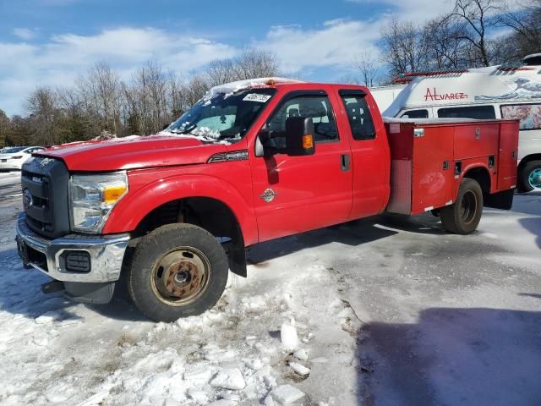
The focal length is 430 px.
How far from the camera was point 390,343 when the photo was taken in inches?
128

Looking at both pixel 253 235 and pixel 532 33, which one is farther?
pixel 532 33

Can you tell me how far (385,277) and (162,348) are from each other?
2418mm

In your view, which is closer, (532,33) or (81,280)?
(81,280)

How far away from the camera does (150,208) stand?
339 cm

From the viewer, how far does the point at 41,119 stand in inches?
1969

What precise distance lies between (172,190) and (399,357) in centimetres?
211

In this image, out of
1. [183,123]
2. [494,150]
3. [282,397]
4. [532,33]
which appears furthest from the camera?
[532,33]

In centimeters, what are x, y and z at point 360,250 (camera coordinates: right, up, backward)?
(115, -61, -552)

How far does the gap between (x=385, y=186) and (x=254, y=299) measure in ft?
7.01

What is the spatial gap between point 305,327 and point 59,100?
2099 inches

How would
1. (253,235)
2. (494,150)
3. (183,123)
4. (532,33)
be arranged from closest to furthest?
(253,235) → (183,123) → (494,150) → (532,33)

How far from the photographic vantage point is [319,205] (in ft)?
14.7

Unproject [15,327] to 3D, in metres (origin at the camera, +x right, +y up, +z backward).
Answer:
(-2.20, -1.08, -3.72)

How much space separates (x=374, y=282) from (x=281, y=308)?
112 cm

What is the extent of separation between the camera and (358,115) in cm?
489

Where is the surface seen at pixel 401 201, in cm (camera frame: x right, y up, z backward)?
(157, 2, -519)

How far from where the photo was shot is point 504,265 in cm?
481

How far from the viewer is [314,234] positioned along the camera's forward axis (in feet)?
20.9

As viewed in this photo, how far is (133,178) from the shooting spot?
3.31 meters

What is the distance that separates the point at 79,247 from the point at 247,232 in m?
1.44

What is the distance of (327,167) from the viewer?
4.45 m

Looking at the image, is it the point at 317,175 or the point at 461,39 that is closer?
the point at 317,175
